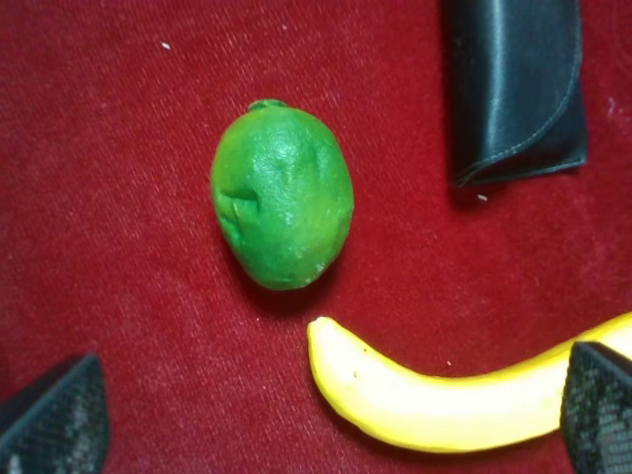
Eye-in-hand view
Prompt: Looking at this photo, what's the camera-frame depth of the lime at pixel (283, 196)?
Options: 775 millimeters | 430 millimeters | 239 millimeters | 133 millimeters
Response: 239 millimeters

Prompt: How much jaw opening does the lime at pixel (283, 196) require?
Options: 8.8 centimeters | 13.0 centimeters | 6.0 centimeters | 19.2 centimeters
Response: 6.0 centimeters

